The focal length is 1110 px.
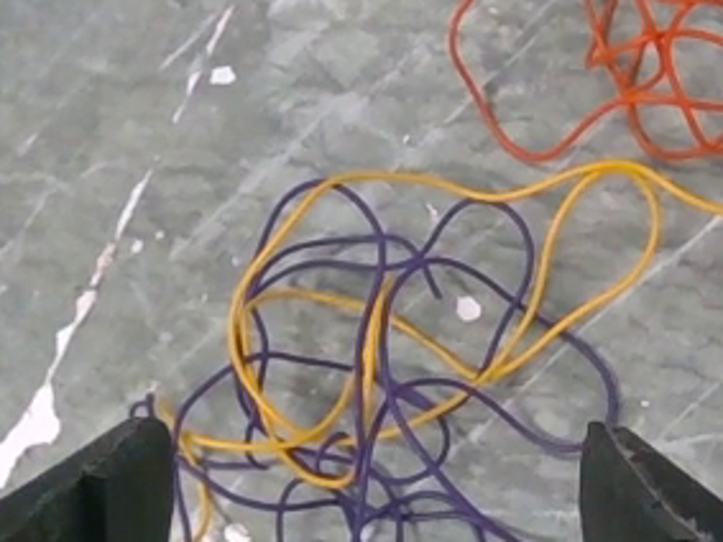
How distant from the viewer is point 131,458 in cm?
13.3

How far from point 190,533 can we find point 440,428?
84mm

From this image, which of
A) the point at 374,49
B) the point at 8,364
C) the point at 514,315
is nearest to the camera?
the point at 514,315

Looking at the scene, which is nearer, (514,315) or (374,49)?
(514,315)

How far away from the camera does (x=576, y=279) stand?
0.984 feet

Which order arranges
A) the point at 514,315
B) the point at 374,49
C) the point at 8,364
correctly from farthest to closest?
the point at 8,364, the point at 374,49, the point at 514,315

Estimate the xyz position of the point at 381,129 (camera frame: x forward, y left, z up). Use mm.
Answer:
(331, -7, 42)

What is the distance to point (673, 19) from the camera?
0.30 meters

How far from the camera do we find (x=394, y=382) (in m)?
0.31

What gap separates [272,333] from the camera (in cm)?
33.2

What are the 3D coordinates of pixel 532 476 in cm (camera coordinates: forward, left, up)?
(29.4, -4.6, -5.5)

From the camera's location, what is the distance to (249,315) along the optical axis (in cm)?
33.5

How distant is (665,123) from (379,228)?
86mm

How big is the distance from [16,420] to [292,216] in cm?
11.6

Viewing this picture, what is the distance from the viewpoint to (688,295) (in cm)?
28.8

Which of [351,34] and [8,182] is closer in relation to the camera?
[351,34]

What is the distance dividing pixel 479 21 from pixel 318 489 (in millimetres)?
143

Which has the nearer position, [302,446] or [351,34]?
[302,446]

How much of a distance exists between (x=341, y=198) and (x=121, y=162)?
80 mm

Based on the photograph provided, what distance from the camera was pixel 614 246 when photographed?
0.30 m

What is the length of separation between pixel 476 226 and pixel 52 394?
0.15m

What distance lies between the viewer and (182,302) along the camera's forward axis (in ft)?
1.13

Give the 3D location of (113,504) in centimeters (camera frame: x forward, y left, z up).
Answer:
(12.3, 2.7, -2.6)
